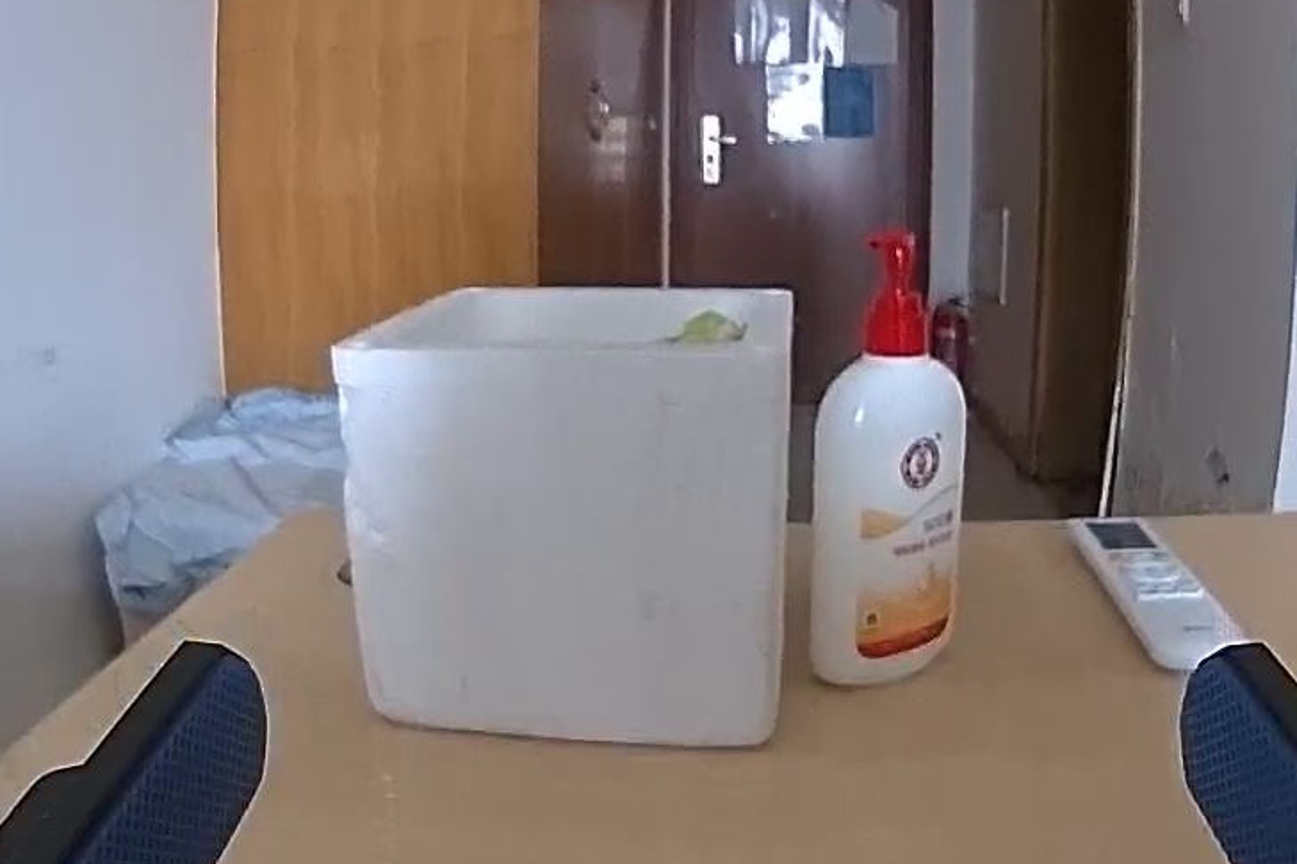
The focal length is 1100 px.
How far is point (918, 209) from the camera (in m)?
4.266
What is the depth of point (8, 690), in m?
1.151
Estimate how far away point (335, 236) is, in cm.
180.5
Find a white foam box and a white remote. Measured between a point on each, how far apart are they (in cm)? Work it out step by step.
White foam box: pixel (558, 478), depth ≈ 40.0 cm
White remote: pixel (1162, 599), depth ≈ 51.8 cm
Difference across the image ≈ 29.8 cm
Depth difference = 51.8 − 40.0 = 11.8 cm
Straight-line distance = √(difference across the image² + depth difference²) = √(29.8² + 11.8²) = 32.1 cm
